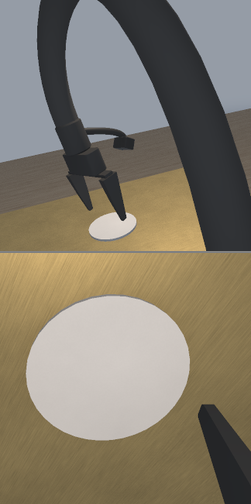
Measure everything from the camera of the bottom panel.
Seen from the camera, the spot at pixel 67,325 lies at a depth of 0.13 m.
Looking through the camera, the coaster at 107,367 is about 0.14 m away.
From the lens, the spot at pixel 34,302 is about 0.12 m away.
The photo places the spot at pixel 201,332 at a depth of 0.15 m.
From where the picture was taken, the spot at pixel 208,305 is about 0.14 m away.
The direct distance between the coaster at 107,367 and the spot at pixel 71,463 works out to 0.08 m.
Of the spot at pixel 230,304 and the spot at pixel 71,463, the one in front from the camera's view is the spot at pixel 230,304.
